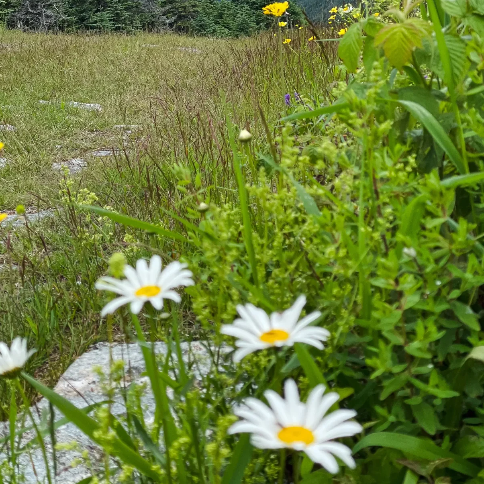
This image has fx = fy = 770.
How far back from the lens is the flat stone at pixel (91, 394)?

roughly 51.9 in

